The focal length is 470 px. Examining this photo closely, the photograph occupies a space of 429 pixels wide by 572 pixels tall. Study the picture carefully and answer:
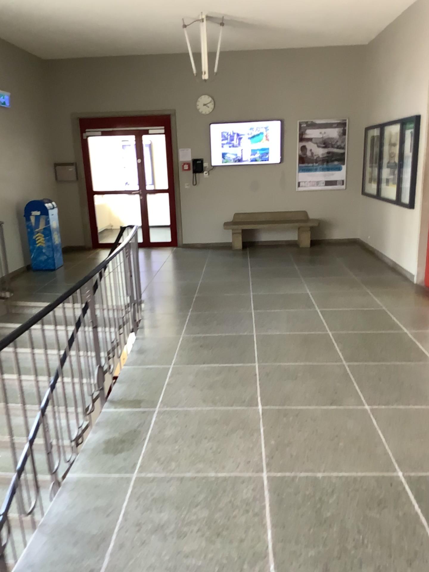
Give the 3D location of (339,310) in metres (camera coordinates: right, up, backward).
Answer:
(1.31, -0.32, -4.92)

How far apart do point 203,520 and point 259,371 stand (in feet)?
5.22

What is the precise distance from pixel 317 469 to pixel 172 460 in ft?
2.57

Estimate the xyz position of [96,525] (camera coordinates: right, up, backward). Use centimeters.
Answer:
(-54, -112, -216)

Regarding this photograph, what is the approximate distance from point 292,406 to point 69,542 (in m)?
1.58

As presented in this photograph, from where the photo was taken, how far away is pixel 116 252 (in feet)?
13.3

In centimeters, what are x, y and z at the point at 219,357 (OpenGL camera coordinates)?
(4, -65, -394)

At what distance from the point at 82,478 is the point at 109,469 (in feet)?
0.47

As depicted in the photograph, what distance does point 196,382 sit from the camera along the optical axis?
3.52m

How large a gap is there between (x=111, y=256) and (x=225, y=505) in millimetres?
2275

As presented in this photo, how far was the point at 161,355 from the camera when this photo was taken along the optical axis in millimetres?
4012

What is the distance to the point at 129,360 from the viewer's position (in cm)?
394

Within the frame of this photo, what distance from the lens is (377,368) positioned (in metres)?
3.61

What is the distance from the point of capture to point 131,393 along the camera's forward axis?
3.38 meters

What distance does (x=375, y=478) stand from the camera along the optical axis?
2.39 meters

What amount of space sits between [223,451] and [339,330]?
211cm

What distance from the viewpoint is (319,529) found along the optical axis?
2076mm

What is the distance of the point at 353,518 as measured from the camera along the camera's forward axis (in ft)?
6.99
